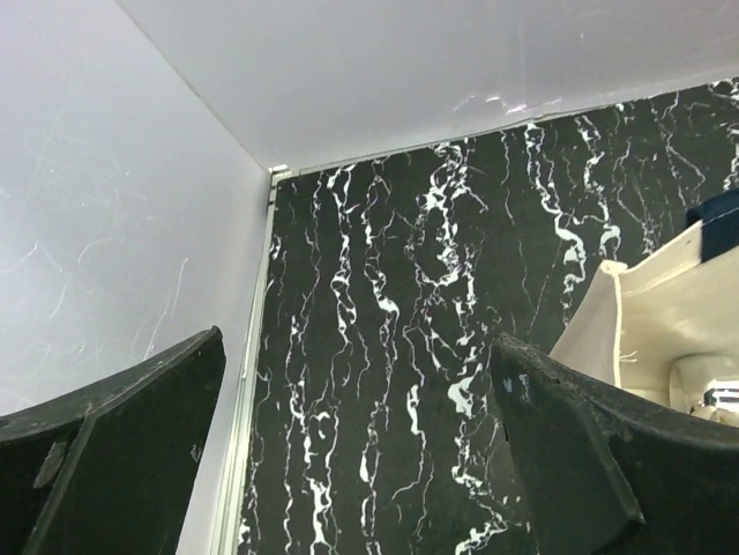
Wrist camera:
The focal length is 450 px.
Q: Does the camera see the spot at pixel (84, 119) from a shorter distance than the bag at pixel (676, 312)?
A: No
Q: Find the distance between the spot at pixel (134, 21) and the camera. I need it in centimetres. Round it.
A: 50 cm
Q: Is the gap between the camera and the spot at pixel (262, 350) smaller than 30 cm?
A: No
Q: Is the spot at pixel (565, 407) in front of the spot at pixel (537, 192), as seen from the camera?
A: Yes
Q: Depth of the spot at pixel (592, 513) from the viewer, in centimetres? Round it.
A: 8 cm
